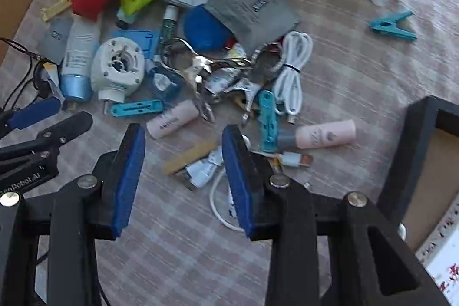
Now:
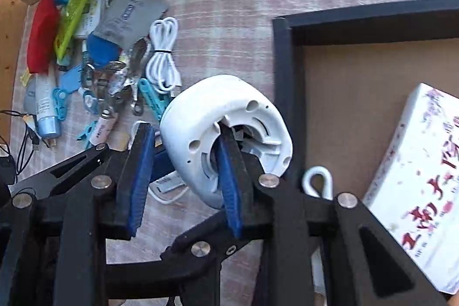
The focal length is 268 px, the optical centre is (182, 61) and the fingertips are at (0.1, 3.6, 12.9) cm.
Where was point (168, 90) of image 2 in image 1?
[289, 114]
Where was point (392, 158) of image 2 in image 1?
[452, 227]
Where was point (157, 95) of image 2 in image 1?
[275, 115]
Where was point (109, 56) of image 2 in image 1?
[210, 41]
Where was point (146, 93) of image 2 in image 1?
[266, 108]
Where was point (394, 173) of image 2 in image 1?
[453, 239]
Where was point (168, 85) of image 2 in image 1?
[291, 108]
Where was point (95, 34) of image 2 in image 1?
[210, 10]
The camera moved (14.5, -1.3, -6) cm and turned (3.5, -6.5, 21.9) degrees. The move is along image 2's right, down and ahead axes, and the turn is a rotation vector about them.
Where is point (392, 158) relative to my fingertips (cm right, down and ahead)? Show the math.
In image 1: (452, 227)
Lens distortion: too large to triangulate
Depth by eye ≈ 12.0 cm
Right of the camera ≈ 13.0 cm
Down from the camera ≈ 6.0 cm
Offset = (right, down, depth) − fingertips = (13.0, 6.0, 12.0) − (0.1, 3.6, 12.9) = (12.9, 2.4, -0.9) cm
Is that point where the fingertips would close? no
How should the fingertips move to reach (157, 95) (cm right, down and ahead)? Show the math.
In image 1: (275, 115)
Lens distortion: small
Without the rotation = (275, 115) rotated by (-3.5, 6.5, -21.9) degrees = (329, 88)
Parallax in x = 329 − 157 = 172 px
Pixels from centre = 329 − 182 = 147 px
Depth = (focal length × move right − pixels from centre × move ahead) / parallax = (268 × 14.5 − 147 × (-6)) / 172 = (3886 − (-882)) / 172 = 4768 / 172 = 27.7 cm
Right of the camera = (x − centre x) × depth / focal length = (157 − 182) × 27.7 / 268 = -2.6 cm
Down from the camera = (y − centre y) × depth / focal length = (95 − 61) × 27.7 / 268 = 3.5 cm
Offset = (right, down, depth) − fingertips = (-2.6, 3.5, 27.7) − (0.1, 3.6, 12.9) = (-2.7, -0.1, 14.8) cm
Is that point where the fingertips would close? no
